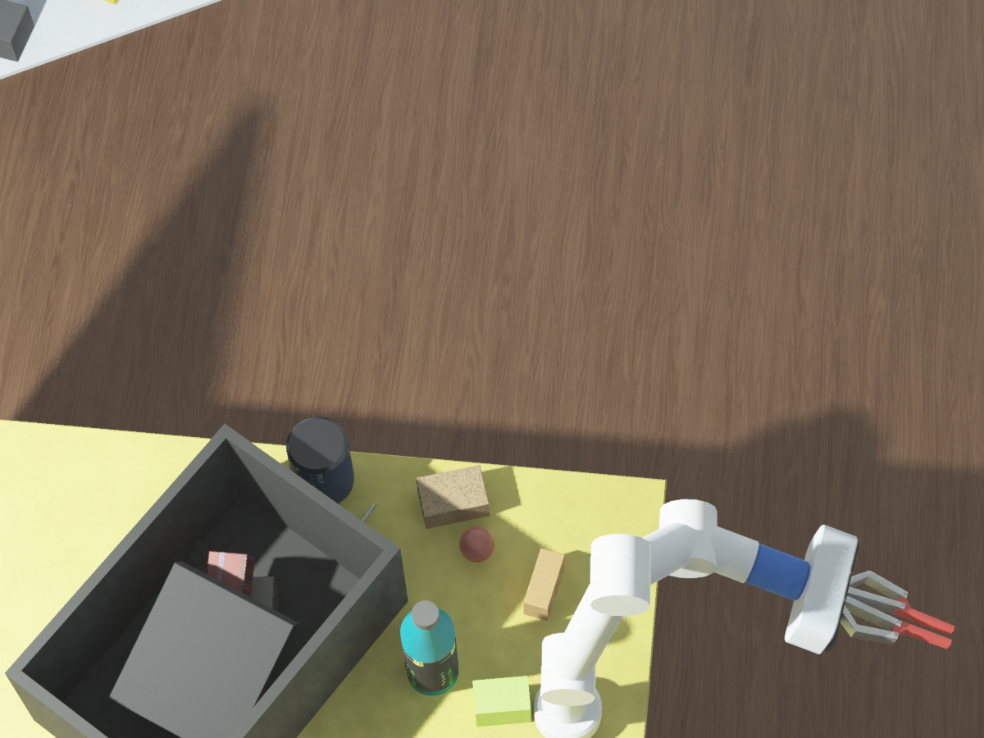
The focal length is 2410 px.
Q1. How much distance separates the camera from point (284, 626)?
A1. 2.72m

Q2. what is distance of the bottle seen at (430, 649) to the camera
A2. 2.70m

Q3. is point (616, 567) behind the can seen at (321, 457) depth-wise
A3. No

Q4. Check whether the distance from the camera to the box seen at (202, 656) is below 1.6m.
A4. No

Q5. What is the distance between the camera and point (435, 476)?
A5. 2.91m

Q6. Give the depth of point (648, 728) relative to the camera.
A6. 3.51m

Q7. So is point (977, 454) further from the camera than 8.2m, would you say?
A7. No

